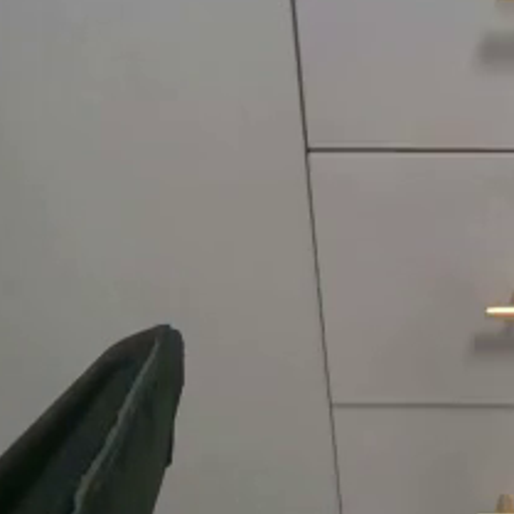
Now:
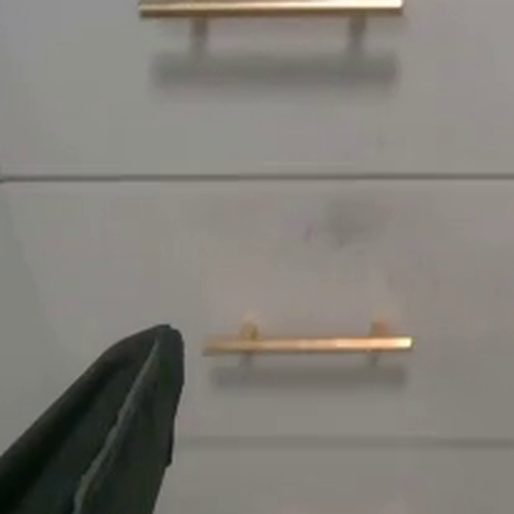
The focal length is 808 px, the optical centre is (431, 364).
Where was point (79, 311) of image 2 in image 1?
[357, 280]
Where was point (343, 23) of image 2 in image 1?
out of view
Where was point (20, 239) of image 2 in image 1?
[319, 210]
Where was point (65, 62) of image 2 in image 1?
[402, 41]
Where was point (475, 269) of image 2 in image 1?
out of view
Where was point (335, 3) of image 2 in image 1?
out of view
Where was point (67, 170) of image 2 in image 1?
[380, 144]
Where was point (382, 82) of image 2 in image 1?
out of view
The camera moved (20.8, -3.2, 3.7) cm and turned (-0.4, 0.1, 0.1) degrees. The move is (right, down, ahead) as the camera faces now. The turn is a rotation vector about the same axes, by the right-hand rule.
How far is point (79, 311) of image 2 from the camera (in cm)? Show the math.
Match in image 1: (357, 280)
Lens distortion: small
Without the rotation = (357, 280) rotated by (0.4, -0.1, -0.1) degrees = (355, 274)
Parallax in x = 355 − 79 = 276 px
Pixels from centre = 355 − 431 = -76 px
Depth = (focal length × move right − pixels from centre × move ahead) / parallax = (808 × 20.8 − (-76) × 3.7) / 276 = (16806.4 − (-281.2)) / 276 = 17087.6 / 276 = 61.9 cm
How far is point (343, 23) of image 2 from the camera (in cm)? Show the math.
Match in image 1: out of view, so can't triangulate
Estimated depth ≈ 48.5 cm
